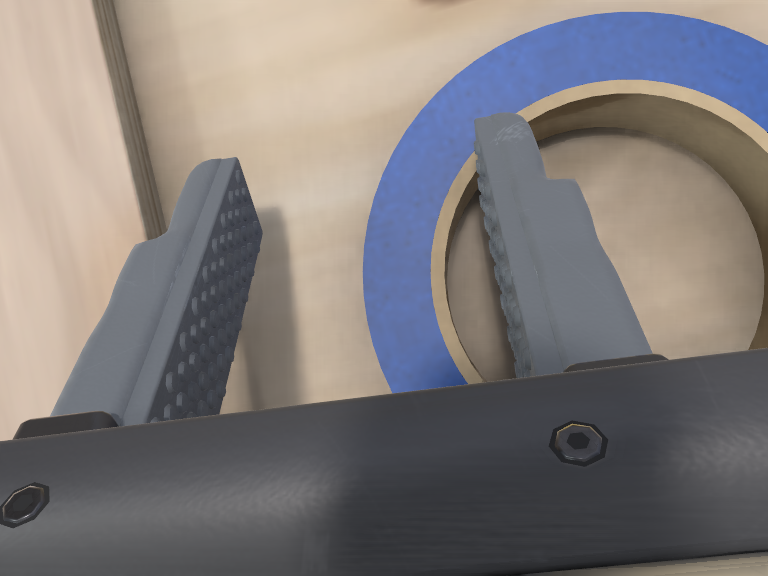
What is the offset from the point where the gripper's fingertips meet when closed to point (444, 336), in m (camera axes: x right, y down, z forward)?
(0.018, 0.034, 0.001)

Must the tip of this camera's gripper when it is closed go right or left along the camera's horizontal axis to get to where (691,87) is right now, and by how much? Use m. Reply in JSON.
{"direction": "right", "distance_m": 0.070}

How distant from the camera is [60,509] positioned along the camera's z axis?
0.064 m

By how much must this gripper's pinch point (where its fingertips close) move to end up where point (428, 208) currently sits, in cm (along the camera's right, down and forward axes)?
(1.4, 0.6, 0.3)

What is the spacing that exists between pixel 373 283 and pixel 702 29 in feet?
0.291

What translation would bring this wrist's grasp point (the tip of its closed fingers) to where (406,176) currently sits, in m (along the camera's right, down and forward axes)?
(0.010, -0.001, 0.004)

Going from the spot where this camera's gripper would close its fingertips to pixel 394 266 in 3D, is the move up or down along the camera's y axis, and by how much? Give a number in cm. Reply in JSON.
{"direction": "down", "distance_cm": 1.9}

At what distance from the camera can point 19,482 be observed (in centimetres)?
6.7

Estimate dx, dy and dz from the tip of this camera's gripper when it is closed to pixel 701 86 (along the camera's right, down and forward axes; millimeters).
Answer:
(72, -19, -2)

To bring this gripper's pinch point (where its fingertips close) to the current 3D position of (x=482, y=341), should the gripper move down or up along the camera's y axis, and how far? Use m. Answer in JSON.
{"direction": "down", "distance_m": 0.037}

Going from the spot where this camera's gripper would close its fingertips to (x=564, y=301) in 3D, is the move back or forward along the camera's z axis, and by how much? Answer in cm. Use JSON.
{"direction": "back", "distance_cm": 5.9}

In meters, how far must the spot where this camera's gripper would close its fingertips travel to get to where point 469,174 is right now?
0.023

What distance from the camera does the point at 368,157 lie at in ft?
0.597

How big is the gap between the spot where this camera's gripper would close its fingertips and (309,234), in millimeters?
36

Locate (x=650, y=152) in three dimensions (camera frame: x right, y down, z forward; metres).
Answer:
(0.066, -0.034, 0.174)

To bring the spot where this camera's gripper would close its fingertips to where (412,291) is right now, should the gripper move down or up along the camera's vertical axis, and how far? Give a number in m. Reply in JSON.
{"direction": "down", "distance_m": 0.024}

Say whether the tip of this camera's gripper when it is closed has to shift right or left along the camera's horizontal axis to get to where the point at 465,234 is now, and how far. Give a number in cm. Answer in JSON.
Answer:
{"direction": "right", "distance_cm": 2.5}

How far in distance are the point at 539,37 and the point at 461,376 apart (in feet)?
0.249

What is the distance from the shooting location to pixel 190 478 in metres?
0.064
